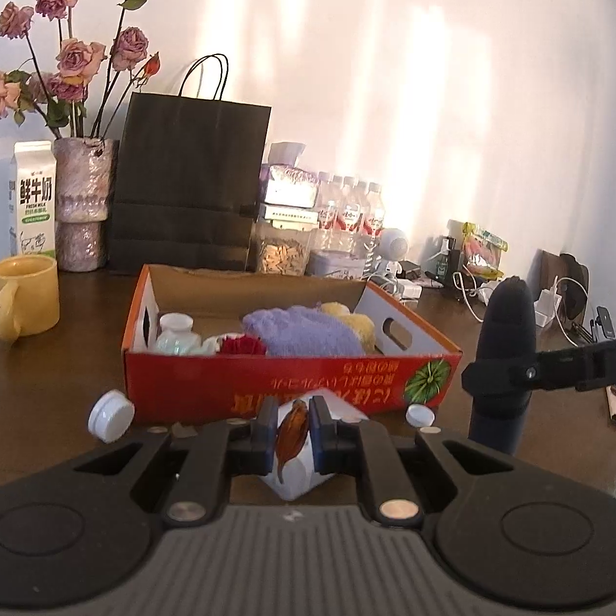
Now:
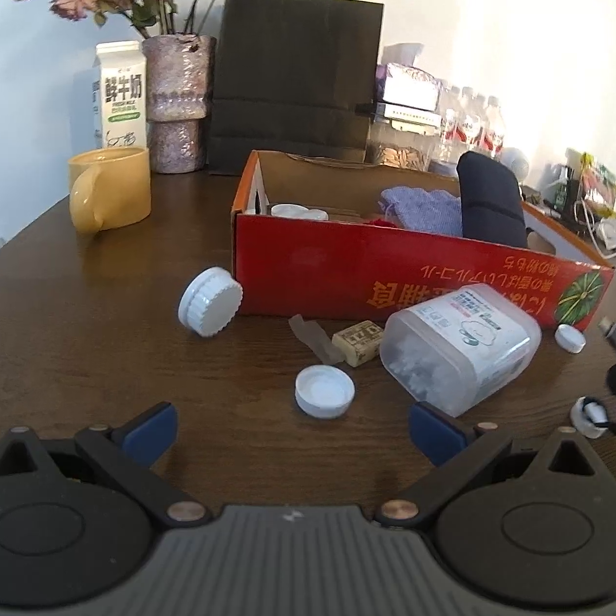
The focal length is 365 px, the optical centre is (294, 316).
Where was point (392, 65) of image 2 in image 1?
[274, 168]
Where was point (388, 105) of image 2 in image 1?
[268, 207]
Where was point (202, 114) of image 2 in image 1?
[104, 216]
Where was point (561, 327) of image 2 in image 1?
[410, 408]
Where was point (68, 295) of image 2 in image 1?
[0, 402]
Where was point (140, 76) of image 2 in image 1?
[50, 179]
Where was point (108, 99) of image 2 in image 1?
[22, 201]
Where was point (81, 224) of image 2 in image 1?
[3, 333]
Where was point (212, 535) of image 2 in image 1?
on the gripper
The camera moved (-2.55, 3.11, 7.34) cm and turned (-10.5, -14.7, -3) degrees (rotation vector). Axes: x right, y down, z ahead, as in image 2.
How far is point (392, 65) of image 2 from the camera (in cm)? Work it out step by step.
In image 1: (274, 168)
Lens distortion: too large to triangulate
Estimated depth ≈ 45.0 cm
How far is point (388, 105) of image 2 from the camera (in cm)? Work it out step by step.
In image 1: (268, 207)
Lens distortion: too large to triangulate
Estimated depth ≈ 47.4 cm
